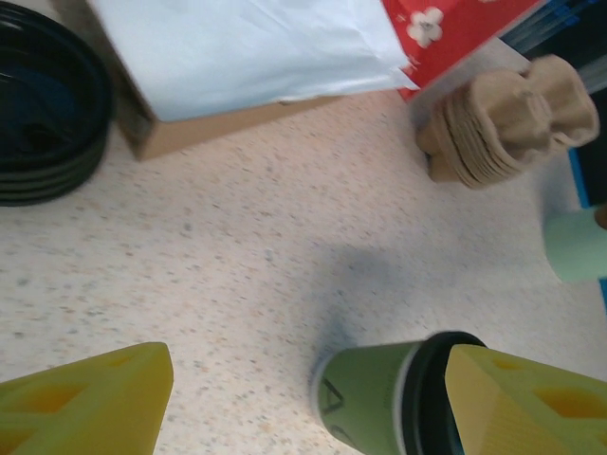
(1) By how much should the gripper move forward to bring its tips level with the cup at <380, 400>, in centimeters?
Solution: Approximately 6.6 centimeters.
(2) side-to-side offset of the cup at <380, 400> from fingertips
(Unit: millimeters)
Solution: 39 millimeters right, approximately.
